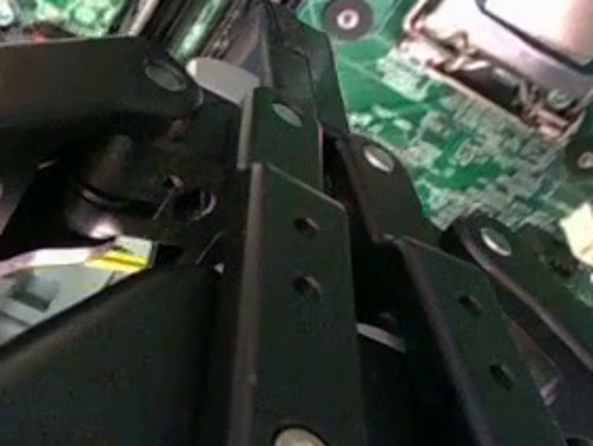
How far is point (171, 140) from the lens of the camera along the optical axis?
115 millimetres

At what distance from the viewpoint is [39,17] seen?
201 millimetres

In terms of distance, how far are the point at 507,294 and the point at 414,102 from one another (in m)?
0.10

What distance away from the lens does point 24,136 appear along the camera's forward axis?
9.5cm

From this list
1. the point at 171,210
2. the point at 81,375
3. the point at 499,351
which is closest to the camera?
the point at 81,375

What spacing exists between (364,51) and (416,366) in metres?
0.13

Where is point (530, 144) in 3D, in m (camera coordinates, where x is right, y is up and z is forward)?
(0.061, 0.021, 0.224)

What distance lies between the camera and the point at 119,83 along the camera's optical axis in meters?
0.11

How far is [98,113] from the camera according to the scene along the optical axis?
10.3 cm

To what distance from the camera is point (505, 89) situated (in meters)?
0.21

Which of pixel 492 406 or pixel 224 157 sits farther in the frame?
pixel 224 157

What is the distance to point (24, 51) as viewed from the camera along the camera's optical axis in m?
0.10

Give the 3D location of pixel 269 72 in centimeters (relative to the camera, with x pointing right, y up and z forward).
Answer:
(-0.5, 2.6, 14.3)

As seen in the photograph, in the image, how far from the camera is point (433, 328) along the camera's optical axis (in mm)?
95

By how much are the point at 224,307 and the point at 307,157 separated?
4.3 centimetres

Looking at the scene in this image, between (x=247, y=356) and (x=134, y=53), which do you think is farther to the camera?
(x=134, y=53)

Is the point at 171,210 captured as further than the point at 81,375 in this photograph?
Yes

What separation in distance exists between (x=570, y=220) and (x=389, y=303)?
0.480 ft

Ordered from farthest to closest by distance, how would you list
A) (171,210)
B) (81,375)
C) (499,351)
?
1. (171,210)
2. (499,351)
3. (81,375)

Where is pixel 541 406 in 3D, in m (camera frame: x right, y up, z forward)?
(0.025, -0.018, 0.091)

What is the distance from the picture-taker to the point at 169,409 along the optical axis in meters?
0.07

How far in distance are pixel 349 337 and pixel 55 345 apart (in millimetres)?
28
